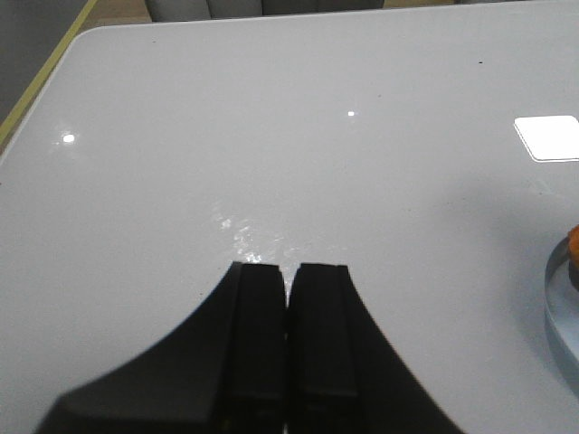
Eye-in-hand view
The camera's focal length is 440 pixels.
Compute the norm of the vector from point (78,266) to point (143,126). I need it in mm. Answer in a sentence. The Euclidean distance from point (78,266) to point (143,126) measures 215mm.
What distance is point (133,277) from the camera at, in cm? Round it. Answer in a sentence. The estimated depth of point (133,277) from the camera is 41cm.
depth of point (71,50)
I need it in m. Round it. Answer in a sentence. Seen from the camera, point (71,50) lies at a depth of 0.71m.
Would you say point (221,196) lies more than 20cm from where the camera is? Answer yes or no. yes
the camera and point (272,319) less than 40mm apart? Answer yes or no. no
